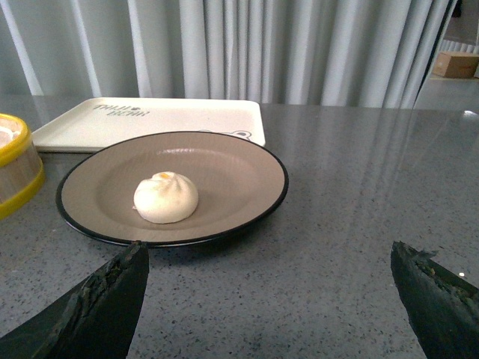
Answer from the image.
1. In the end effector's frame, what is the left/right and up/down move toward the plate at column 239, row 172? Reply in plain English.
It's 0.9cm to the left and 9.2cm down.
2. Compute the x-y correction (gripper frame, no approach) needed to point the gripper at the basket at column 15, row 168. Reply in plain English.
Shift 25.4cm to the left and 7.8cm down.
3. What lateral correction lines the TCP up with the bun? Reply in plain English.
Should be 7.3cm to the left.
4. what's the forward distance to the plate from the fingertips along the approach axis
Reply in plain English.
Close to 23.0cm.
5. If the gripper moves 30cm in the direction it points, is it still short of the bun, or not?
no
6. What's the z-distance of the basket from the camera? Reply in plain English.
Looks like 32.3cm.
